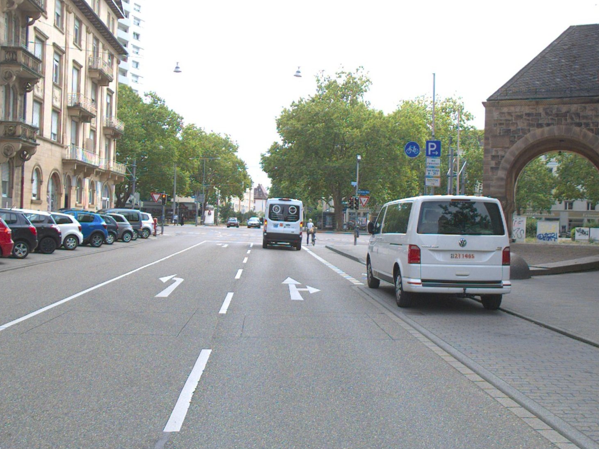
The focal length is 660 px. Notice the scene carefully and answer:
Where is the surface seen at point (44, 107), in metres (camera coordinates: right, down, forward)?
(-15.72, -6.86, 40.27)

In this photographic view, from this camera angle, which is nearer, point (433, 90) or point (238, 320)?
point (238, 320)

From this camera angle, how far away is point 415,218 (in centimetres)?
1160

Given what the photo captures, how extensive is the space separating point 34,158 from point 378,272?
98.0 ft

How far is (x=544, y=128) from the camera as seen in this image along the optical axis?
30006 mm

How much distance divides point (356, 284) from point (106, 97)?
45154mm

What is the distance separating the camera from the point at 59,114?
143 feet

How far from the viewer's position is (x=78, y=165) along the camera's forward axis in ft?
151

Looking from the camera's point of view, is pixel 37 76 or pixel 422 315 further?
pixel 37 76

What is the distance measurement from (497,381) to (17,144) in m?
32.1

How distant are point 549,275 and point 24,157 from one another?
28.3m

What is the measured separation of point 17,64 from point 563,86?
26.7 m

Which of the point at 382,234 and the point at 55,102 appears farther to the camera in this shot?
the point at 55,102

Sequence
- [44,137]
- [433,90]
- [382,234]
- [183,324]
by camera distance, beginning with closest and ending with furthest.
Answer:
[183,324] < [382,234] < [433,90] < [44,137]

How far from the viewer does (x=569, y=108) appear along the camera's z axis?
29631mm

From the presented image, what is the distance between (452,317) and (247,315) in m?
3.30

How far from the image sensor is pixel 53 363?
690 centimetres

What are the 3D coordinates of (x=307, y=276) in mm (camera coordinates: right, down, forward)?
(198, 1360, 18087)

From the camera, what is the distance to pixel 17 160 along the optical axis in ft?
117

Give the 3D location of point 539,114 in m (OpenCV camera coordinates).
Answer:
(10.79, -4.74, 30.13)

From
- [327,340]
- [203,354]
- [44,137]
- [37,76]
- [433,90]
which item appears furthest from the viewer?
[44,137]

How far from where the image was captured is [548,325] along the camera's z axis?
10233 millimetres

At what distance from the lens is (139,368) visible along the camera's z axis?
6647 mm
